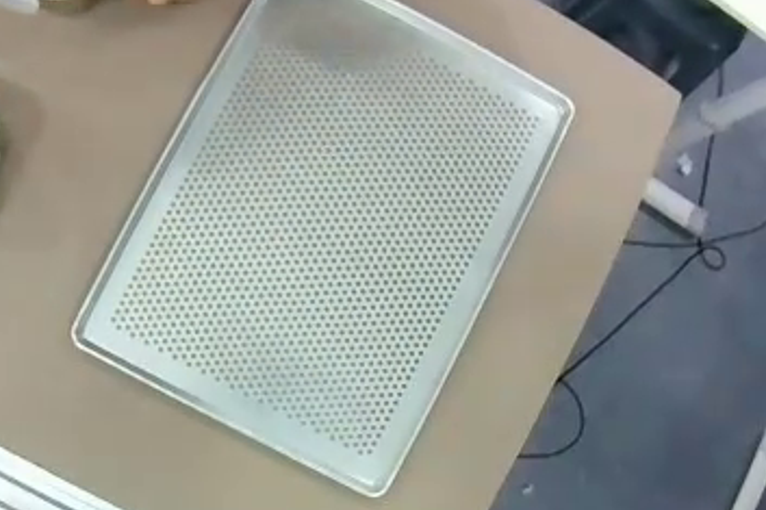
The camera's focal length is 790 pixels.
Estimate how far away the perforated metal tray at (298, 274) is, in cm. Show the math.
Real span ≈ 30.8 cm
Edges: (171, 140), (481, 302)
Apparent span = √((481 - 171)² + (302 - 140)²) = 350 px
Depth = focal length × real span / apparent span = 790 × 30.8 / 350 = 69.5 cm
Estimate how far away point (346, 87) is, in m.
0.672
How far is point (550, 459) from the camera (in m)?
1.604
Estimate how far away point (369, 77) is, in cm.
67.2
